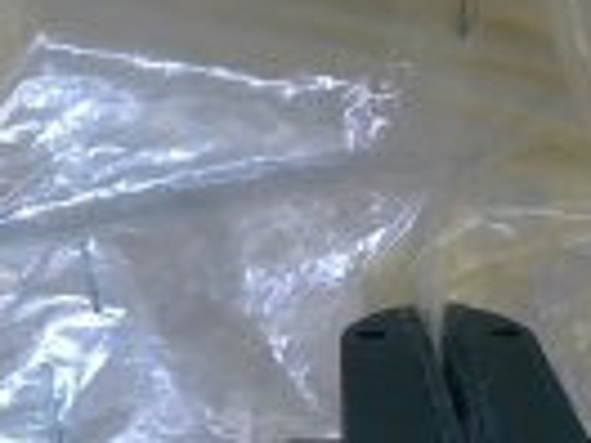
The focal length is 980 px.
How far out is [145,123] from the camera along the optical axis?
265 mm

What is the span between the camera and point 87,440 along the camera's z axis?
0.216 metres

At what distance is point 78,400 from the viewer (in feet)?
0.729

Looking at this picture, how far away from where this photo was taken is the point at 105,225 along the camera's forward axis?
24.8cm

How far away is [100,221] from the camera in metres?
0.249
